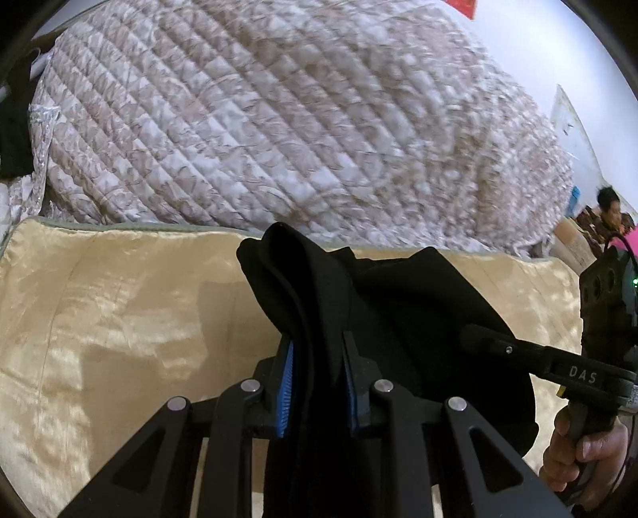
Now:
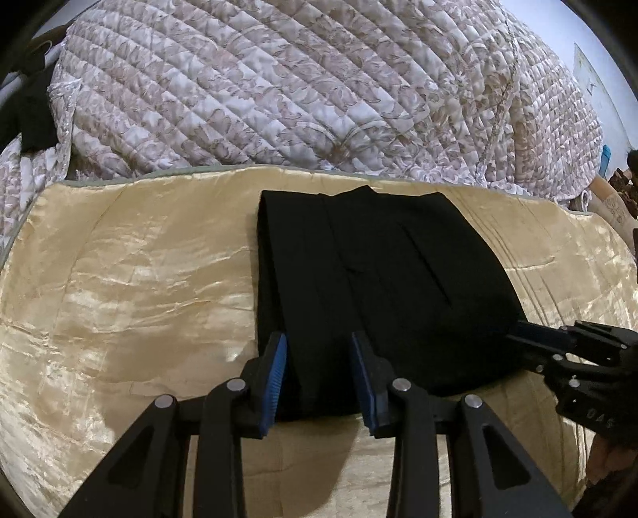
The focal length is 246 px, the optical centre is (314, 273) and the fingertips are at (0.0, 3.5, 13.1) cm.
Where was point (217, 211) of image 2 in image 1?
[182, 281]
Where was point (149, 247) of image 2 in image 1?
[120, 312]
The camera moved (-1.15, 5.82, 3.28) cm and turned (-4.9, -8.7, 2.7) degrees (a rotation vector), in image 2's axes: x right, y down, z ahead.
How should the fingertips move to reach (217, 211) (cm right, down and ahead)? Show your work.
Same point in image 1: (182, 281)
Lens distortion: too large to triangulate
Estimated depth: about 23.5 cm
Right of the camera: about -10.1 cm
Down from the camera: about -6.4 cm
Offset = (right, down, depth) - fingertips = (-10.1, -6.4, 23.5) - (0.0, 3.5, 13.1) = (-10.1, -9.9, 10.4) cm
Between the fingers? no
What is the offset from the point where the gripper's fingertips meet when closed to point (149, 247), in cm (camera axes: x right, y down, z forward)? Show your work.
Same point in image 1: (120, 312)
Lens distortion: too large to triangulate
Estimated depth: about 20.1 cm
Right of the camera: about -16.3 cm
Down from the camera: about -2.5 cm
Offset = (right, down, depth) - fingertips = (-16.3, -2.5, 20.1) - (0.0, 3.5, 13.1) = (-16.3, -6.0, 7.0) cm
Between the fingers? no
